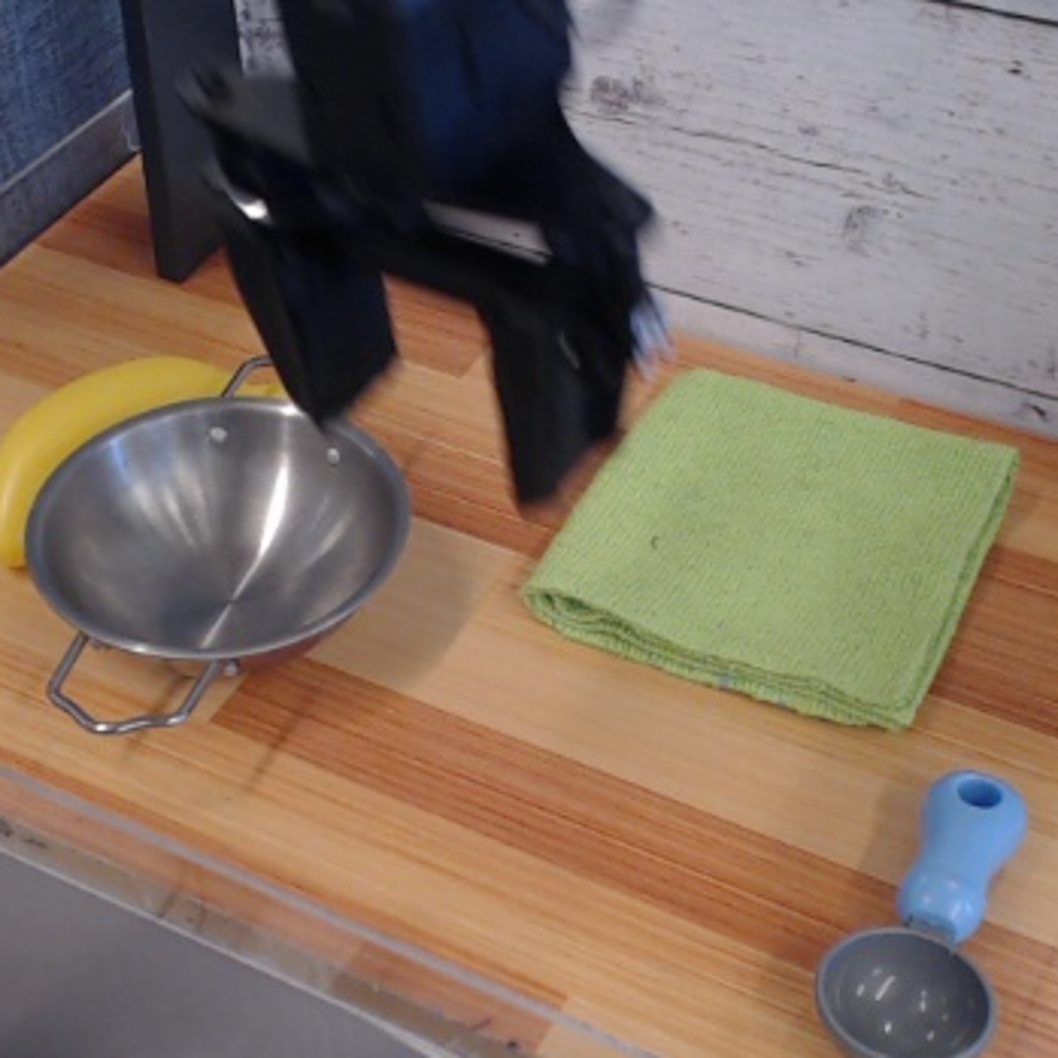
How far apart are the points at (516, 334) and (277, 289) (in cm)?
6.1
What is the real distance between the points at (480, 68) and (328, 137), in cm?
2.9
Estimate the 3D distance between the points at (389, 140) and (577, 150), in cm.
3.3
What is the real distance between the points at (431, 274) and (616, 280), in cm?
4.2
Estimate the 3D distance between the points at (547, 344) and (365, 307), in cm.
7.5
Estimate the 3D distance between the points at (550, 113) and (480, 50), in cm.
2.2
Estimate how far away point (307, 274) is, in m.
0.36
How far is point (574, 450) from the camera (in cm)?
34.9
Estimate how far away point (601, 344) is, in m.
0.32
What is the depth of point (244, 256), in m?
0.35
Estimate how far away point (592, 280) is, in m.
0.32
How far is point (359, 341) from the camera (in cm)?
38.0
